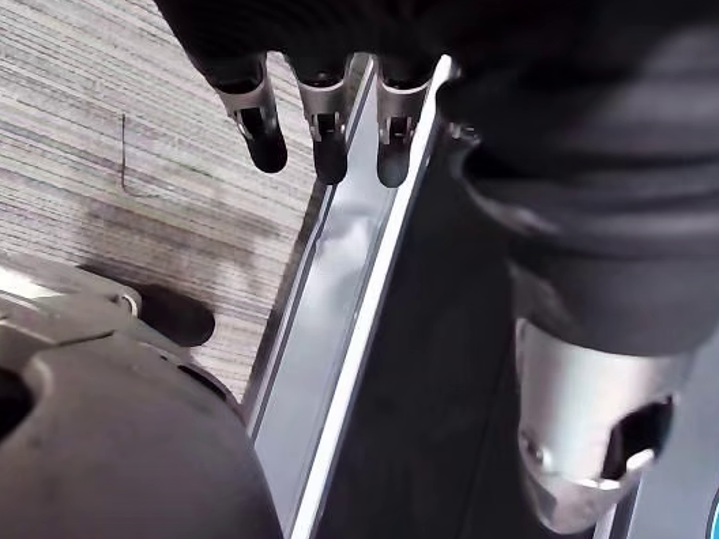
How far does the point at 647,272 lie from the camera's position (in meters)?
0.061

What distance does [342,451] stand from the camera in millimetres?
492

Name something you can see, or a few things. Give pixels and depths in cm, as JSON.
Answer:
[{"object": "silver rail", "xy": [337, 293], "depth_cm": 51.3}]

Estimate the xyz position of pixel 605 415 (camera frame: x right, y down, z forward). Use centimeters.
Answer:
(4.7, 2.8, 7.8)

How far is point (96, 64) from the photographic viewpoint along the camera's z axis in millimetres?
540

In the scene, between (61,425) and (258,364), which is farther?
(258,364)

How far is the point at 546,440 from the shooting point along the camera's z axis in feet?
0.288

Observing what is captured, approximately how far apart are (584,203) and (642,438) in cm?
5.4

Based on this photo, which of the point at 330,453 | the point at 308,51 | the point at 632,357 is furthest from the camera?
the point at 330,453

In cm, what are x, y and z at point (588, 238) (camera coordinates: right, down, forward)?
(3.4, -0.5, 6.1)

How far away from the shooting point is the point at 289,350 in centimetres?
49.2

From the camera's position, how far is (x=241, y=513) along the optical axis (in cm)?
15.3

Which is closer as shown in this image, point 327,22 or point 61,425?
point 327,22

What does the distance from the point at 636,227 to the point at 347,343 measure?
0.466m

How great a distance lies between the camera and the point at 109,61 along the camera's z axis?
0.546 meters

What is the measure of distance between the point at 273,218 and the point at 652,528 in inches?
21.51

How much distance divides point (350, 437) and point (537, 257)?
0.473 metres

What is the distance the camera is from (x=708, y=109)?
4.7 cm
